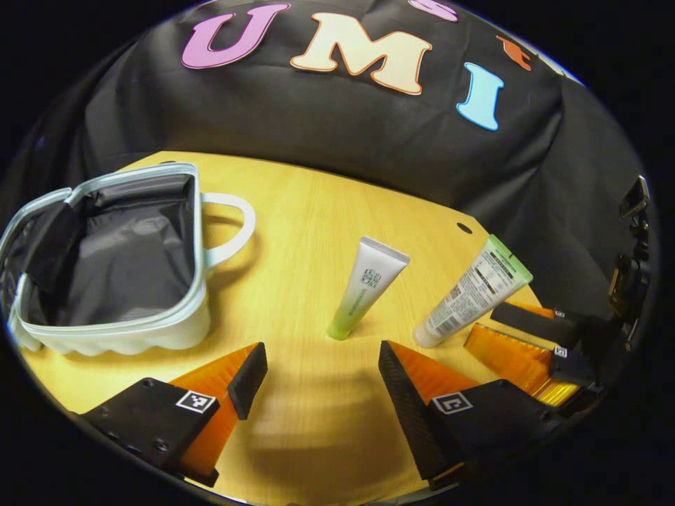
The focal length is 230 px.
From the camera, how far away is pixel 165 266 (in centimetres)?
19.6

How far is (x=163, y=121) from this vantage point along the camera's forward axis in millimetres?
412

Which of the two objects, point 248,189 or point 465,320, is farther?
point 248,189

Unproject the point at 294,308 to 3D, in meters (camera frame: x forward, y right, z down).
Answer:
(0.231, -0.045, 0.067)

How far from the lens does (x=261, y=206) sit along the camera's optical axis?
371 mm

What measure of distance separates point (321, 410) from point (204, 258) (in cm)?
18.6

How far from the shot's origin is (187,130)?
456mm

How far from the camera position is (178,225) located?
0.246 meters

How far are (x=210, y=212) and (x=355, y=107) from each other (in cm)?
43.6

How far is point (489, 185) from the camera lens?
1.915 ft

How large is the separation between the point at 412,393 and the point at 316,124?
59.6 centimetres

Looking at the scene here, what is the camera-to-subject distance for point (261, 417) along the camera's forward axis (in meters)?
0.128

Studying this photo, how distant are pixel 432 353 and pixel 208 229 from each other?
0.356 metres

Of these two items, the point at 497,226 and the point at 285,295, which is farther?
the point at 497,226

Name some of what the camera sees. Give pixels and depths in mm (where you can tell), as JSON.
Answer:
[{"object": "suitcase", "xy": [108, 261]}, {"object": "small tube", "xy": [365, 284]}, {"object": "bigger tube", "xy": [473, 292], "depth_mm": 181}, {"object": "wooden table", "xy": [311, 231], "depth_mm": 353}]

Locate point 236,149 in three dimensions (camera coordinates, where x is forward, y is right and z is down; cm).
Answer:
(52.5, -27.8, -33.4)

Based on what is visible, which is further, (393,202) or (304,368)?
(393,202)

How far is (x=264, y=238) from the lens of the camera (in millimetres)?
307
